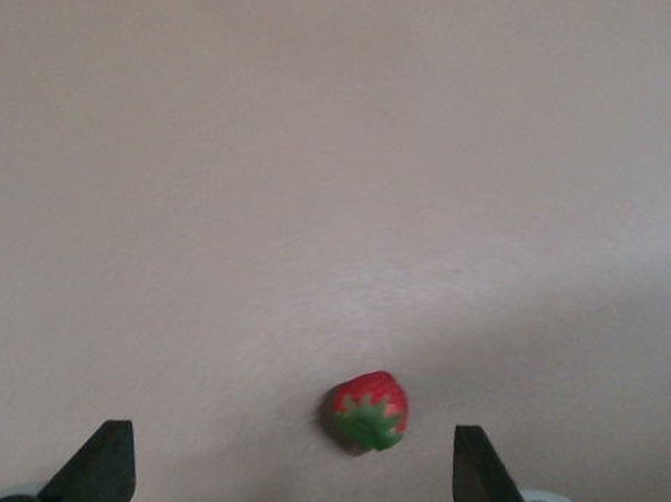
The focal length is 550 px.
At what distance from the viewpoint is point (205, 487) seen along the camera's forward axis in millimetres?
214

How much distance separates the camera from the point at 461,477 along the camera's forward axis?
0.142 m

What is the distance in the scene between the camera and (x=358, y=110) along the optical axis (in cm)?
29.2

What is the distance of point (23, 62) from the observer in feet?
0.797

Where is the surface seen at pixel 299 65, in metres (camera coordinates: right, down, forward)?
(-0.019, -0.099, 0.290)

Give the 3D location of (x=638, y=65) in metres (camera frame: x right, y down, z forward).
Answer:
(0.210, -0.129, 0.378)

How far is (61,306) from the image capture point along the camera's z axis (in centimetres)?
21.7

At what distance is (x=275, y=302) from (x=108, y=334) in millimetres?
71

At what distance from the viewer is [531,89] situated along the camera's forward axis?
338mm

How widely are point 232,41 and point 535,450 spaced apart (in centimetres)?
25.5

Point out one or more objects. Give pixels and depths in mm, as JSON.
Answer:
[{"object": "berry", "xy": [367, 408], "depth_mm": 216}]

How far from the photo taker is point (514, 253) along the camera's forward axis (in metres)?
0.295

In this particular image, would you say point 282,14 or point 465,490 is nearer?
point 465,490

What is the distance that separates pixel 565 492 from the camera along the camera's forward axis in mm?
260

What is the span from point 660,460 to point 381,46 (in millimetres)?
269

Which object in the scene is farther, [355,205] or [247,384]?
[355,205]

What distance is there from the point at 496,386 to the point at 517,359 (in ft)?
0.063
